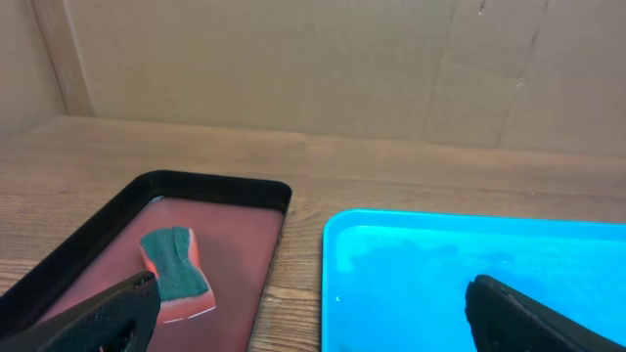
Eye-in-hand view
Prompt: Right or left: which way to slide the gripper toward the soapy dark red tray located at (231,208)?
Response: Left.

Prompt: Quick one: lateral offset from the jaws to the sponge located at (170,254)? A rough figure will do. Write numbers in words.
Response: Left thirteen centimetres.

Prompt: What advance is still needed to bring the fingertips level with the sponge located at (170,254)? A rough figure will do. Write numbers in words.
Response: Sixteen centimetres.

Prompt: Distance of the soapy dark red tray located at (231,208) from the lens? A rough figure will do. Write numbers in words.
Response: Thirty-nine centimetres.

